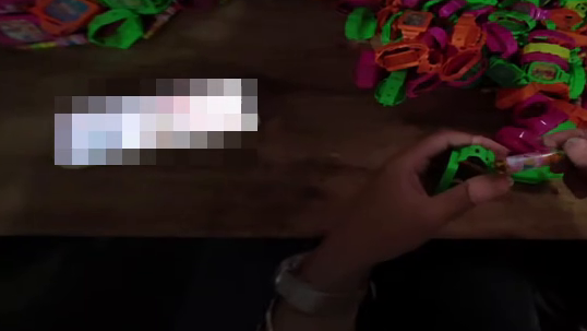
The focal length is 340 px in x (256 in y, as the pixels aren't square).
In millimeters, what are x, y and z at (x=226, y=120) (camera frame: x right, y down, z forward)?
(-60, -57, 366)

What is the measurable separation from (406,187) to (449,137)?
49mm

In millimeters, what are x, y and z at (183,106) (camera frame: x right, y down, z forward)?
(-96, -74, 365)

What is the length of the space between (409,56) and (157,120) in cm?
25.4

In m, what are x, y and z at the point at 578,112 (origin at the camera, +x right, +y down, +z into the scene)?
(0.317, -0.066, 0.313)

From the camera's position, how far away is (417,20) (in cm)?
32.5

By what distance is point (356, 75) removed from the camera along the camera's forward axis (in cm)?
36.6

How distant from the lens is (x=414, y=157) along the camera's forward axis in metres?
0.207

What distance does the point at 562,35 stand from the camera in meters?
0.305

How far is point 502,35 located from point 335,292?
361mm

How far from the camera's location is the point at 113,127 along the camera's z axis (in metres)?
0.377

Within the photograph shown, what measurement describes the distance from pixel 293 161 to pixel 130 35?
0.242m

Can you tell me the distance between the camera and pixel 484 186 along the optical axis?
0.188m

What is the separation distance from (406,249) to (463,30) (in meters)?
0.293

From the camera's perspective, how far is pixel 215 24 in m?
0.405

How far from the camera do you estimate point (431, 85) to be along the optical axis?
0.349 m

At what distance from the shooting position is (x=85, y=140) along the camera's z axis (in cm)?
38.6
